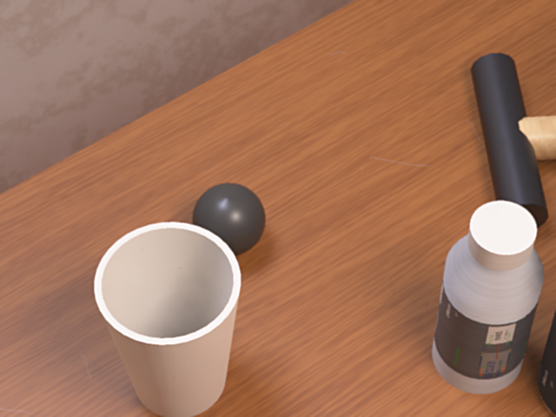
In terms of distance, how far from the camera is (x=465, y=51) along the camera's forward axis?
86.6 cm

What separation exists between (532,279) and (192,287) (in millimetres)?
168

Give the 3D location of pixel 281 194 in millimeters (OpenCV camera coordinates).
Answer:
(2, -8, 802)

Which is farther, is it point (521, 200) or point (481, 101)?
point (481, 101)

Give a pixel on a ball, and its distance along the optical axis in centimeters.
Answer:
(231,215), 74.8 centimeters

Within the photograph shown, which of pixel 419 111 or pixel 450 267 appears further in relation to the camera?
pixel 419 111

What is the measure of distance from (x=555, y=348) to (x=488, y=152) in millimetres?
155

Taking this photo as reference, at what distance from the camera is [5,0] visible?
1095 millimetres

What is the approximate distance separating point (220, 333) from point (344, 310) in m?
0.12

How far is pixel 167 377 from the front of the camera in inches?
26.50

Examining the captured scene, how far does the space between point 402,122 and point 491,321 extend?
0.643 feet

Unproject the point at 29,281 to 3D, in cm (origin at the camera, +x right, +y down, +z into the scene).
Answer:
(-13.5, 3.9, 76.9)

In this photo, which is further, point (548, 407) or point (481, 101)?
point (481, 101)

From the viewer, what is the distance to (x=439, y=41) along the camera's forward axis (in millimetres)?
871

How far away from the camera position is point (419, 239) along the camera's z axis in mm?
783

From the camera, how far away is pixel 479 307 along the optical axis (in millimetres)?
663

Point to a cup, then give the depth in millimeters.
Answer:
(168,303), 720 millimeters

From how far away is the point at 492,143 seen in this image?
2.612ft

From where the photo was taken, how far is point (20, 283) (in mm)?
768
